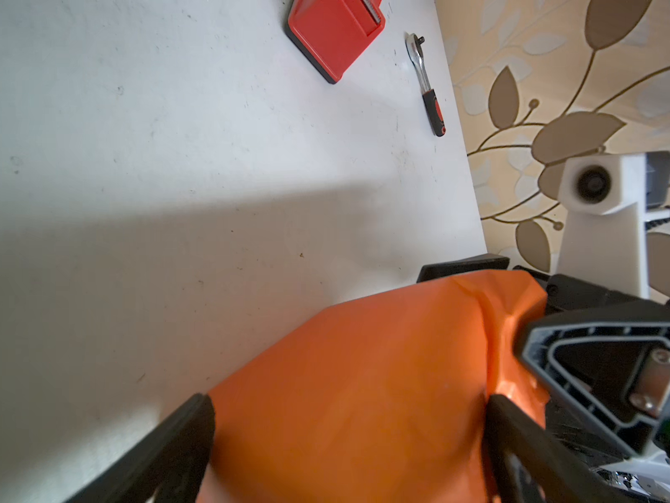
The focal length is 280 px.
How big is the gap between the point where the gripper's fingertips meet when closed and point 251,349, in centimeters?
9.9

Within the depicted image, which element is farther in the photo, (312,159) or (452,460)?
(312,159)

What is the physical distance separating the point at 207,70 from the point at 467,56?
63.3cm

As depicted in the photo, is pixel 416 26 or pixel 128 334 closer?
pixel 128 334

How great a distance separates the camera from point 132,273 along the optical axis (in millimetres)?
138

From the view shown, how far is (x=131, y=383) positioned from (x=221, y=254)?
0.071 meters

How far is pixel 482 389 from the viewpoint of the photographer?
89mm

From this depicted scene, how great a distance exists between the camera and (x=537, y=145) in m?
0.546

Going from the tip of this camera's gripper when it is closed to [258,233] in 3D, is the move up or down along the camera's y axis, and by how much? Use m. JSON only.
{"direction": "up", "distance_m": 0.062}

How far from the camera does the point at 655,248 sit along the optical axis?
47.1cm

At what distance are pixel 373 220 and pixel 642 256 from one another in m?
0.195

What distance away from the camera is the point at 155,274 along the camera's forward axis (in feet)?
0.475

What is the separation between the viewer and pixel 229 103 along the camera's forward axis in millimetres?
186

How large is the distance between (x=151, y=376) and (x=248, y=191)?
109mm

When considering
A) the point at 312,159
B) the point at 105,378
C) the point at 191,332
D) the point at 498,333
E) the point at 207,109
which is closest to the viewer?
the point at 498,333

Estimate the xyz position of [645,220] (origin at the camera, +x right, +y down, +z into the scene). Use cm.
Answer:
(17.9, -1.7, 15.0)

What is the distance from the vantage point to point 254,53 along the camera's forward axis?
0.208m

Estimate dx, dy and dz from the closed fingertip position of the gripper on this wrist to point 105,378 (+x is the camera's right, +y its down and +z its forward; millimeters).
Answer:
(-104, 1, 34)

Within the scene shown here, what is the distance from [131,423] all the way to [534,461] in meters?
0.158

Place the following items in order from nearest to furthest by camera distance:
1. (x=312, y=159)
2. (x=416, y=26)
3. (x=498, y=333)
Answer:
(x=498, y=333)
(x=312, y=159)
(x=416, y=26)

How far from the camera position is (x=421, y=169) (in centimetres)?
39.4

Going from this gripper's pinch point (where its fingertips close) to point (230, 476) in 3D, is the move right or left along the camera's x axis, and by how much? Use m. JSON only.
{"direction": "left", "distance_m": 0.036}

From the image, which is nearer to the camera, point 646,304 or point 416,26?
point 646,304

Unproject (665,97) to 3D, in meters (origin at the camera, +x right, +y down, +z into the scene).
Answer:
(0.540, -0.236, 0.425)

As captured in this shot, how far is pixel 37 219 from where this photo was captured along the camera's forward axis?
0.118 metres

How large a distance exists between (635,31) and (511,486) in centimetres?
69.7

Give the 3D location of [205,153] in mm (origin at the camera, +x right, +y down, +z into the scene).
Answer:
(-76, -54, 170)
